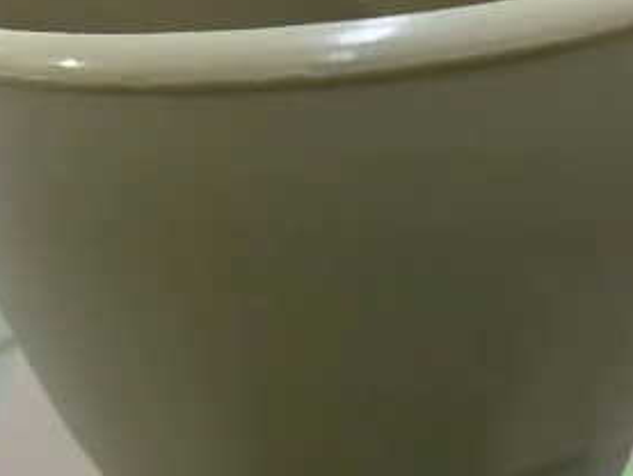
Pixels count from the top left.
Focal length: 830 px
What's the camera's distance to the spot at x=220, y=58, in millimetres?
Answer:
44 millimetres
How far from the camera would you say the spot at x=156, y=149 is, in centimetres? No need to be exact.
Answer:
5 centimetres
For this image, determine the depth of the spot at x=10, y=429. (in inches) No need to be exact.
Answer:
10 inches
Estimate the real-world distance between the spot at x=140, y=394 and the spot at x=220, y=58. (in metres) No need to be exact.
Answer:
0.03 metres
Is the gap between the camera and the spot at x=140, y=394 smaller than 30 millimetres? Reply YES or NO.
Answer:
NO
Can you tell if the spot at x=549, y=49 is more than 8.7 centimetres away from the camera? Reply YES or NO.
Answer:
NO
